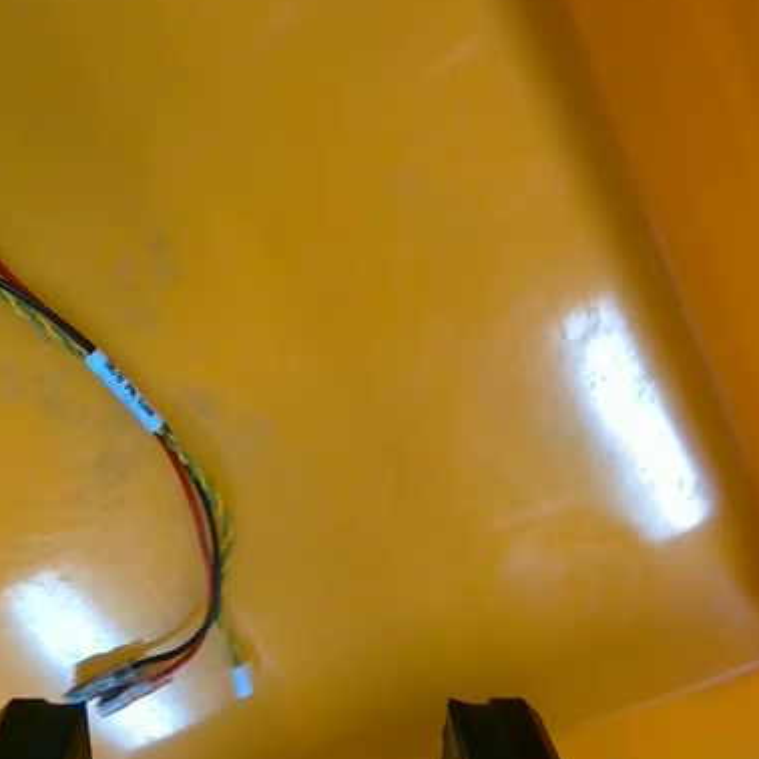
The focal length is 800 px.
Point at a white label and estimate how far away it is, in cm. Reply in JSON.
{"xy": [99, 364], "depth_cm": 19.1}
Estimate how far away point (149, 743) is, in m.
0.234
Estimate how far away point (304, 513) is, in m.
0.203
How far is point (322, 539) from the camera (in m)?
0.205
